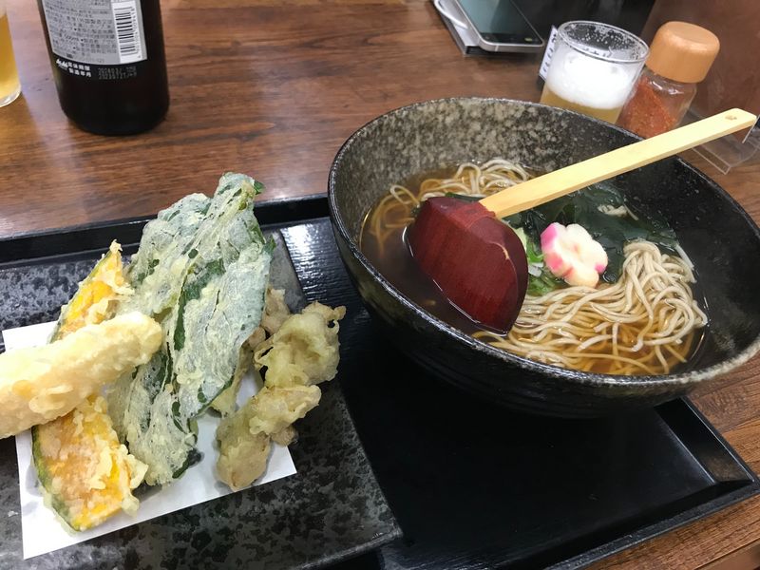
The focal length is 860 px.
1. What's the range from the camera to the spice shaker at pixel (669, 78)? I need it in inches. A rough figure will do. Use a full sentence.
The spice shaker at pixel (669, 78) lies at roughly 22 inches from the camera.
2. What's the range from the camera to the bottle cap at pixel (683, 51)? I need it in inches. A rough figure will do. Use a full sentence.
The bottle cap at pixel (683, 51) lies at roughly 21 inches from the camera.
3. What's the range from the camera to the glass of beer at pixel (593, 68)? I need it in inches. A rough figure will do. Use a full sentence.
The glass of beer at pixel (593, 68) lies at roughly 22 inches from the camera.
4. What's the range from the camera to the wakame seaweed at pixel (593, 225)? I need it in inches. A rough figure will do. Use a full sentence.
The wakame seaweed at pixel (593, 225) lies at roughly 19 inches from the camera.
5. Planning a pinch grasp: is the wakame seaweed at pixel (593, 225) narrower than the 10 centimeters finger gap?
yes
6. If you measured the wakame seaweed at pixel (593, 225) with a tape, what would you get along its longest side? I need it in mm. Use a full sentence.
Taking its longest dimension, the wakame seaweed at pixel (593, 225) measures about 127 millimeters.
